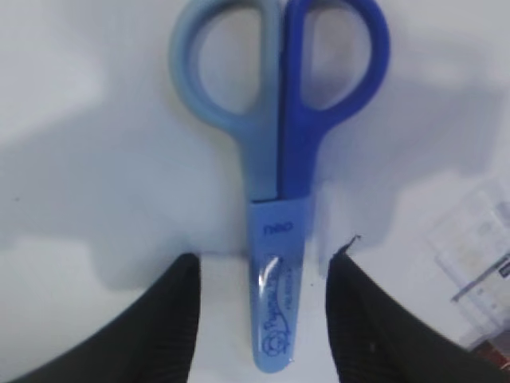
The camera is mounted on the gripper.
Query: Gripper needs to face the blue scissors at pixel (279,159). What's the shift across and up/down?
(A) right 0.004 metres and up 0.040 metres
(B) right 0.004 metres and down 0.040 metres
Result: A
